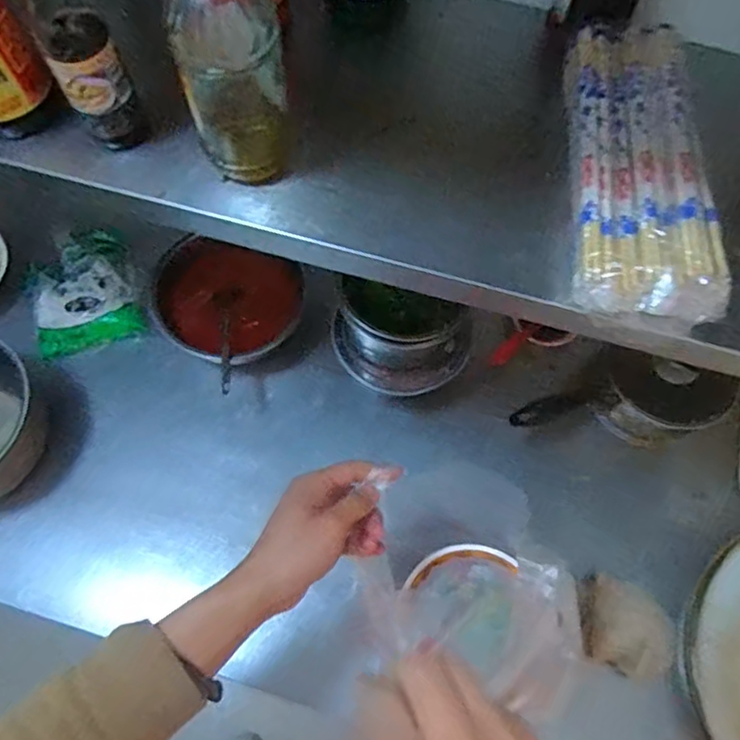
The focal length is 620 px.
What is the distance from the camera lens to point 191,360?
826mm

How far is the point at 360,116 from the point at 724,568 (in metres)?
0.63

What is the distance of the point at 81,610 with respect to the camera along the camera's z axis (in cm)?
73.0

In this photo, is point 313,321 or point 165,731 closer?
point 165,731

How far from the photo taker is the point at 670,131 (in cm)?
43.3

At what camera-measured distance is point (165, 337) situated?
0.83 meters

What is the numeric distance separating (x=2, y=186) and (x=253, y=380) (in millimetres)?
513

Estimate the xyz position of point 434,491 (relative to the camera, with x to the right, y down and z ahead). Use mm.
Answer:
(81, 155, 788)

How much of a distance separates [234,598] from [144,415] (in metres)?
0.42

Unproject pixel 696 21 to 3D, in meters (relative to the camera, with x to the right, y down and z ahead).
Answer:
(0.274, -0.293, 0.522)

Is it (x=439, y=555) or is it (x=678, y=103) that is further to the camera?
(x=439, y=555)

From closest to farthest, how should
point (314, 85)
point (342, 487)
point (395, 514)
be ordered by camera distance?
point (342, 487), point (314, 85), point (395, 514)

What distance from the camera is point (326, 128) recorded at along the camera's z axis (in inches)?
23.04

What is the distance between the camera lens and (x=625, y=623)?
683 millimetres

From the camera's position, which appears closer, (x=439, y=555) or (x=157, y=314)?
(x=439, y=555)

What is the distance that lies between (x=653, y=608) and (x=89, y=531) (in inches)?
25.98

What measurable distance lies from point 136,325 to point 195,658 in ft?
1.69

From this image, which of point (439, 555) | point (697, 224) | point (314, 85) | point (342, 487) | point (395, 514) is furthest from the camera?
point (395, 514)

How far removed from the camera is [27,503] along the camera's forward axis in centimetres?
74.9

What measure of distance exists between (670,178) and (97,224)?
2.342ft

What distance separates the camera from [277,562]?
1.497 ft

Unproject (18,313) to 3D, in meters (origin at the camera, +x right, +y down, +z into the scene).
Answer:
(-0.464, -0.075, 0.820)

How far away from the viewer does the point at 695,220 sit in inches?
15.90
